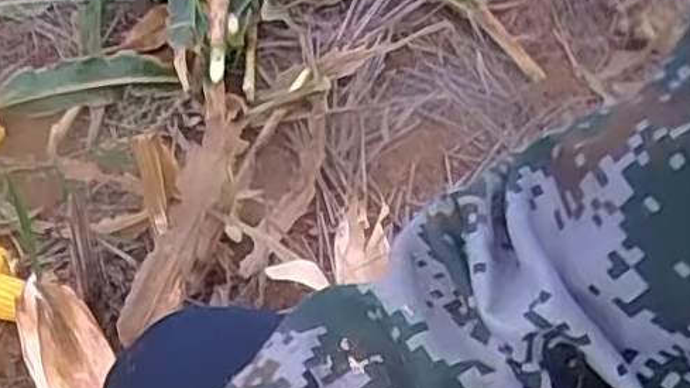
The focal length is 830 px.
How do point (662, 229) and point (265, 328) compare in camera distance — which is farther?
point (265, 328)

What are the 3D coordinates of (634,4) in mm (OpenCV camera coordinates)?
(468, -309, 1459)

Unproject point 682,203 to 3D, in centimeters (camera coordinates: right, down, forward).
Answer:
(10.7, 0.4, 28.5)

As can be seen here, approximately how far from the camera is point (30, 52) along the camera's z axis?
1.357m

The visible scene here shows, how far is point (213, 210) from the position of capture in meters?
0.935

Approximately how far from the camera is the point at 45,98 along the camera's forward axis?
1196 millimetres

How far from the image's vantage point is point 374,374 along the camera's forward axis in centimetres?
33.0

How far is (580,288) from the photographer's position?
0.326 metres

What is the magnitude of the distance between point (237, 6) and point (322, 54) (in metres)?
0.154

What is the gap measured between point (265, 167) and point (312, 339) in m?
0.822

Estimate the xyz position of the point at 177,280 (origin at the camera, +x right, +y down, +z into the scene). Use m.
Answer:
(-0.180, 0.092, 0.868)

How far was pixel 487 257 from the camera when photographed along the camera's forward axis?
332 mm

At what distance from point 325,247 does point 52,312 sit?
377mm

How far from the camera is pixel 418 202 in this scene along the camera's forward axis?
1.140 meters

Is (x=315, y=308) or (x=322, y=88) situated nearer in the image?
(x=315, y=308)

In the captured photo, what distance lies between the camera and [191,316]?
430 millimetres

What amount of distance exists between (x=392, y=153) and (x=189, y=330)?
81.6 centimetres

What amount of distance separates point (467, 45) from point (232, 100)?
38.8cm

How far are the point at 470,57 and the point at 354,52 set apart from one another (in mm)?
185

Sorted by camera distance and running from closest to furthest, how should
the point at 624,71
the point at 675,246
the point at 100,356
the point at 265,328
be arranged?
the point at 675,246, the point at 265,328, the point at 100,356, the point at 624,71

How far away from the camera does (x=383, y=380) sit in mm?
329

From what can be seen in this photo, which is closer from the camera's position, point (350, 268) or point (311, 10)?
point (350, 268)

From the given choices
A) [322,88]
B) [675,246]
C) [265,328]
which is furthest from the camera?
[322,88]
